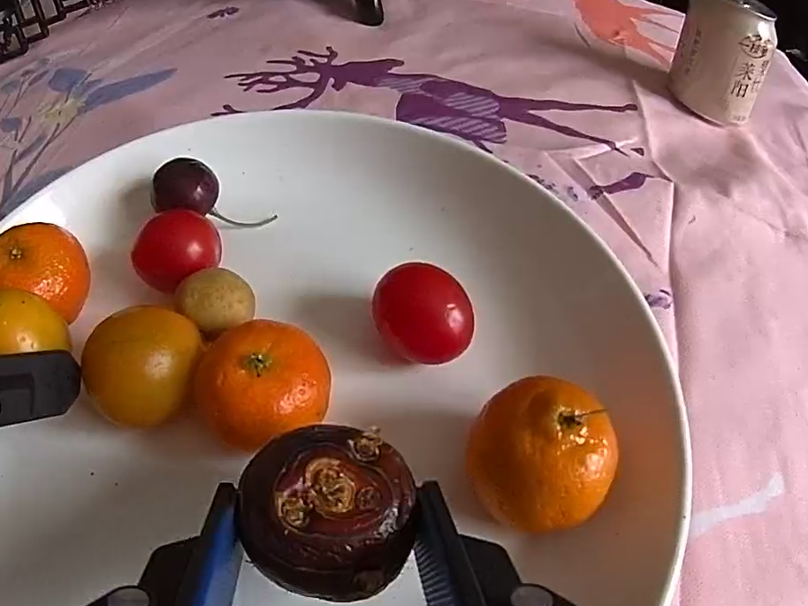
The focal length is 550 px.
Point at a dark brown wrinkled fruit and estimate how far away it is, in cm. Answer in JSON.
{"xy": [327, 495], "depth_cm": 10.8}
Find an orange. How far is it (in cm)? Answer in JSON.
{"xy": [543, 452], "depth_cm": 11.9}
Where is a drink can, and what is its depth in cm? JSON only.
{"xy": [725, 52], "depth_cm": 22.7}
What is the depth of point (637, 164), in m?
0.230
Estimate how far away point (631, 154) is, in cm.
23.5
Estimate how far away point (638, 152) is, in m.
0.236
